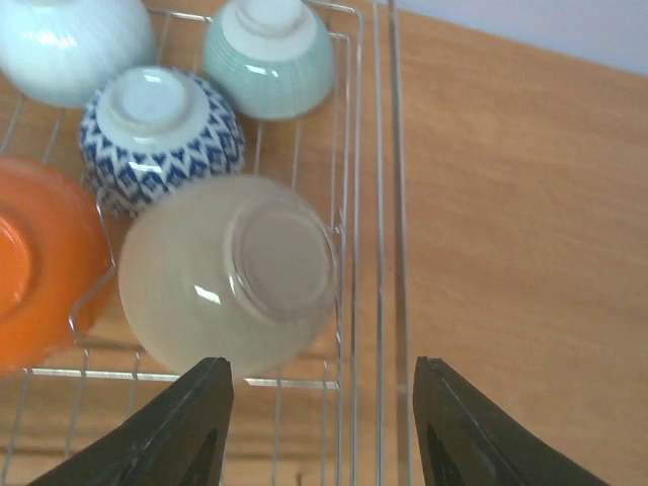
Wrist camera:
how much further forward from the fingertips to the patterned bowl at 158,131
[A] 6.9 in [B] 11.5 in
[A]
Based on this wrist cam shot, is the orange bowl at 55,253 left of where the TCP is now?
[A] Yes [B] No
[A]
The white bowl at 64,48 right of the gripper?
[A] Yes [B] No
[B]
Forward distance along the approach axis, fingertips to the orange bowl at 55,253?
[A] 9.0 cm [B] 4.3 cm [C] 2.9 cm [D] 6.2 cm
[A]
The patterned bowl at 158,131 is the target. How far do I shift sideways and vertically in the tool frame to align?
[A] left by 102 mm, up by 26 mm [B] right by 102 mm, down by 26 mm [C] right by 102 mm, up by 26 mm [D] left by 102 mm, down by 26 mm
[A]
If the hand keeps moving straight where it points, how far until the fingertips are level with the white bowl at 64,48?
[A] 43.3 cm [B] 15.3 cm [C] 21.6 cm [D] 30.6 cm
[C]
